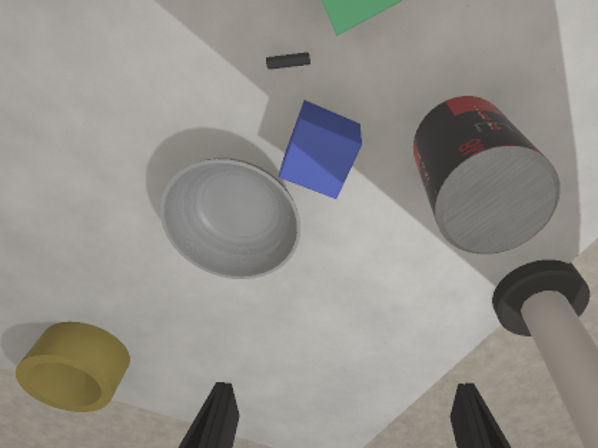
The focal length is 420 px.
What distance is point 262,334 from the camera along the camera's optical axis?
47.2cm

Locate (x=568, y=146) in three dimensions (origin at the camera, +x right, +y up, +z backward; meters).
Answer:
(0.221, 0.063, -0.329)

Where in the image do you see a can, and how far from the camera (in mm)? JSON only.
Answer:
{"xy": [482, 176], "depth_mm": 234}

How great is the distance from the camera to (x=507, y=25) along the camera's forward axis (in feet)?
0.955

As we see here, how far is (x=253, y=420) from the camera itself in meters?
0.562

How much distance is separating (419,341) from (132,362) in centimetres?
34.6

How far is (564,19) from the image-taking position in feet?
0.936

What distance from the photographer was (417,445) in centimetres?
207.3

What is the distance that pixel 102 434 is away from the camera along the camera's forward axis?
2204 millimetres

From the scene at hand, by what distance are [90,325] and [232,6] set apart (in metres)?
0.368

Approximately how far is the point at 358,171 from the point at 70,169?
24.6cm

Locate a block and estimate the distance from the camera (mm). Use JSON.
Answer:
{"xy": [321, 151], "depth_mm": 302}

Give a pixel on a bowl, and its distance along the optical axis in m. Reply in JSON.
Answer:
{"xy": [231, 218], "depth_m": 0.390}

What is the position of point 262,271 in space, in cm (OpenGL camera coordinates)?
(-3.2, -4.4, -38.2)

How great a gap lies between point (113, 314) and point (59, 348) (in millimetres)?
60

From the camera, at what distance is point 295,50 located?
315mm

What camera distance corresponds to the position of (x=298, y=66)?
0.321m
